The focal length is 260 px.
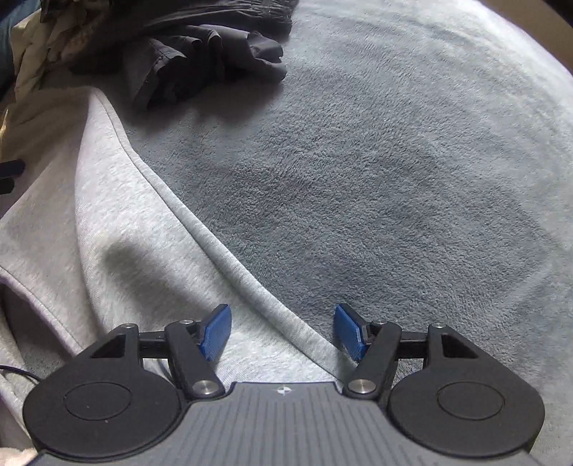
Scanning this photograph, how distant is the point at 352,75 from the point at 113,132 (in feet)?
0.65

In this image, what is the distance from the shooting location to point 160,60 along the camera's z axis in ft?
0.57

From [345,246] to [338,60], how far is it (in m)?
0.18

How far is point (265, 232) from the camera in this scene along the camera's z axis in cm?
15.9

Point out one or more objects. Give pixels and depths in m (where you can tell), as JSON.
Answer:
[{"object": "pale grey cloth", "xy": [118, 229]}, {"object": "bed", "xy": [394, 179], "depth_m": 0.166}]

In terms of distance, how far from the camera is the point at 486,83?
0.649ft

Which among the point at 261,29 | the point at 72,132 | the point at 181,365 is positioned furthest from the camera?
the point at 261,29

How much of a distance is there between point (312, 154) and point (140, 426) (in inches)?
6.78

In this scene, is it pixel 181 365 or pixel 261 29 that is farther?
pixel 261 29

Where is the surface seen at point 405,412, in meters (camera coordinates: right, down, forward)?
(0.027, 0.037, 0.047)

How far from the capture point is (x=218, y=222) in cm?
16.1

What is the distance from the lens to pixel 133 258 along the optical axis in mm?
123

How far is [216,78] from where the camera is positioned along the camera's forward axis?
197 millimetres

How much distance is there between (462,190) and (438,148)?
0.04 m

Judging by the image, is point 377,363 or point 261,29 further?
point 261,29

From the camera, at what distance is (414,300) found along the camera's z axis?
0.15 m

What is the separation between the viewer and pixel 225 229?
0.525 ft

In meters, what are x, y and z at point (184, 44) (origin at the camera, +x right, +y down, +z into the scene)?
(-0.090, -0.183, 0.179)
